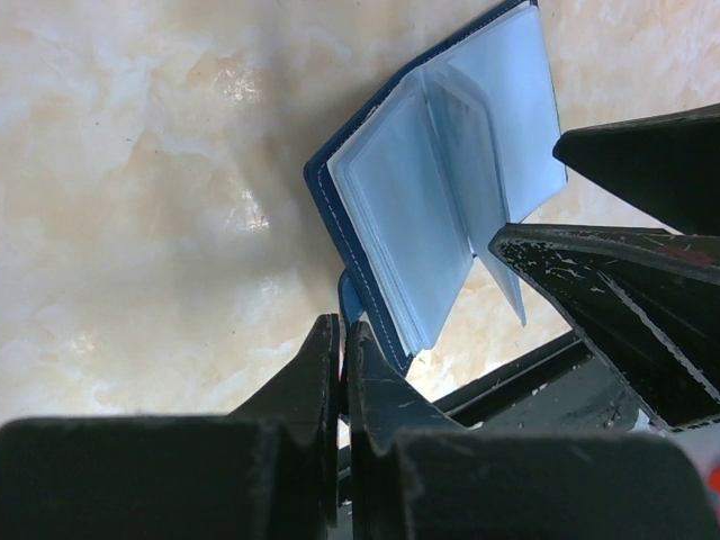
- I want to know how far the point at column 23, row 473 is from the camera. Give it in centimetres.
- 3.0 centimetres
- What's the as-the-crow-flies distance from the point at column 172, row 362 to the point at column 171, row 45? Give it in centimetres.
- 10.8 centimetres
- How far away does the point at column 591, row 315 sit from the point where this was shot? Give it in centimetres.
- 16.0 centimetres
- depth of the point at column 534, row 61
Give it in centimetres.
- 22.2 centimetres
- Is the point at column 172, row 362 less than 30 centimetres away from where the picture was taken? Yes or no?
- yes
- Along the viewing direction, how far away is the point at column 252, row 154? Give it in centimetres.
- 17.0 centimetres
